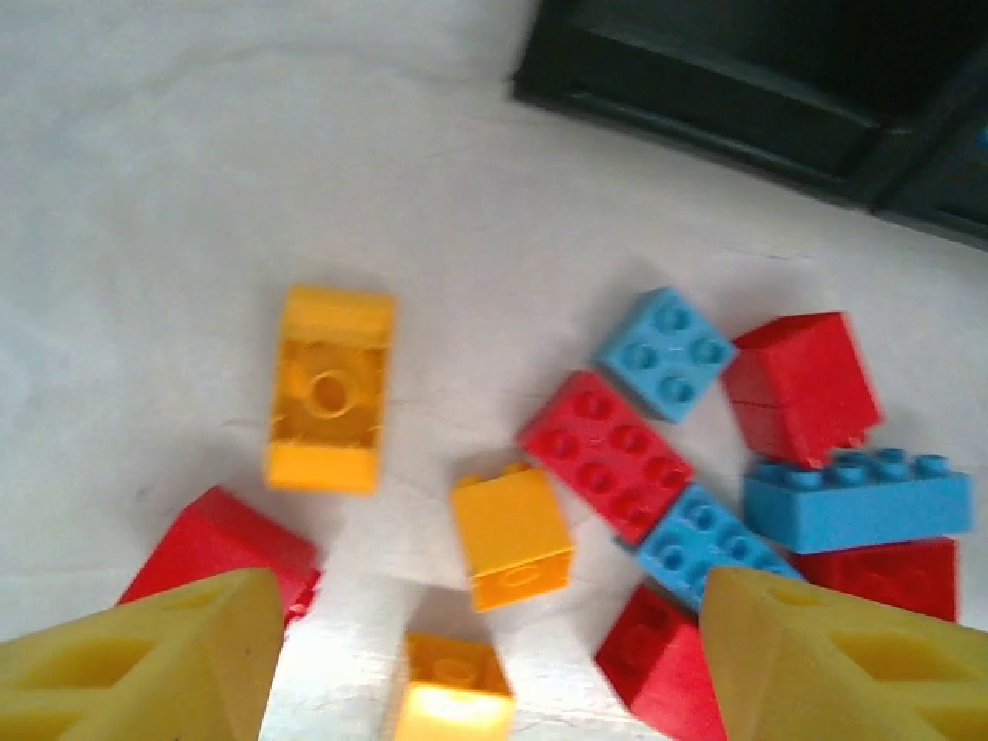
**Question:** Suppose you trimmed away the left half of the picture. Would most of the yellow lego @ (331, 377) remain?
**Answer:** no

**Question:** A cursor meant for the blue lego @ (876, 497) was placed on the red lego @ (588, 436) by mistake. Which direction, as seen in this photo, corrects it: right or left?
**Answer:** right

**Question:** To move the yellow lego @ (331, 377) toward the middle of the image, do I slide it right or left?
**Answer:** right

